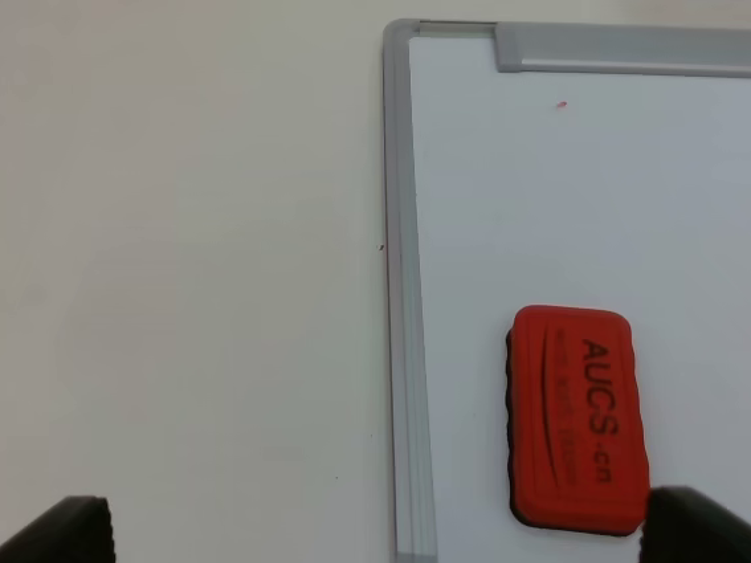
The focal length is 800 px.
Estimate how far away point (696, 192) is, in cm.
49.2
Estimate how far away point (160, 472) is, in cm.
37.7
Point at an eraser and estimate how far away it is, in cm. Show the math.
Position in the image: (582, 417)
Edge pixels: (573, 307), (581, 531)
Apparent size = sqrt((581 - 573)^2 + (531 - 307)^2) = 224 px
Physical size ≈ 11.0 cm
Depth = focal length * physical size / apparent size = 800 * 11.0 / 224 = 39.3 cm
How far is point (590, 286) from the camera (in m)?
0.448
